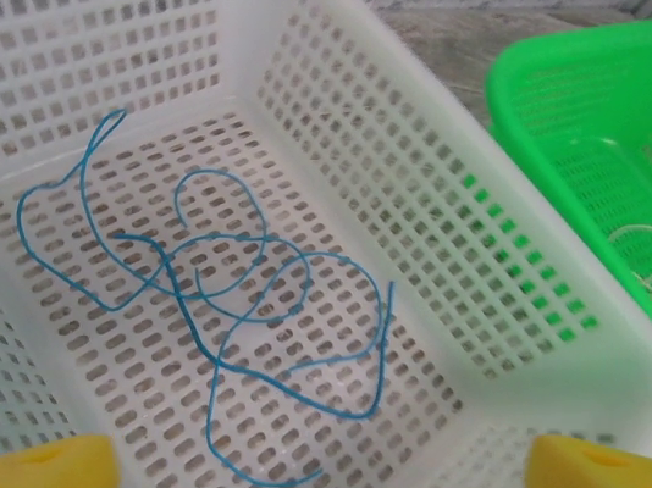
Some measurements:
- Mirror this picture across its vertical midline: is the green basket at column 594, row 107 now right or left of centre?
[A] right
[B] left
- [B] left
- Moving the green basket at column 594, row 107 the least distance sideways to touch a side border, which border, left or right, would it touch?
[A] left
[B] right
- [B] right
